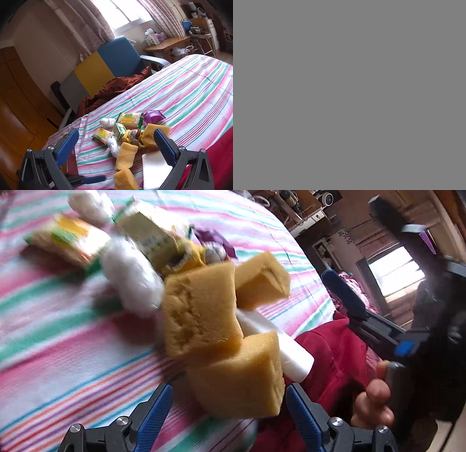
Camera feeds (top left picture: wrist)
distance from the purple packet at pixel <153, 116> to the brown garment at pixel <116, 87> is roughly 0.431m
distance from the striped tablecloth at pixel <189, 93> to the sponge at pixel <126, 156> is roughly 0.294m
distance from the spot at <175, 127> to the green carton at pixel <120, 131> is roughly 0.165m
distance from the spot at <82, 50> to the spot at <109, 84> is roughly 0.818m
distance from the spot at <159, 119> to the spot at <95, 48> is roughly 1.180m
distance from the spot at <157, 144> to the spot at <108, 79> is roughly 1.000m
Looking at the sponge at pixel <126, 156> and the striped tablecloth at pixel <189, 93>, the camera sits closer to the sponge.
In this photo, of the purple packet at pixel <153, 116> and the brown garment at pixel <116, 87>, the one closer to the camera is the purple packet.
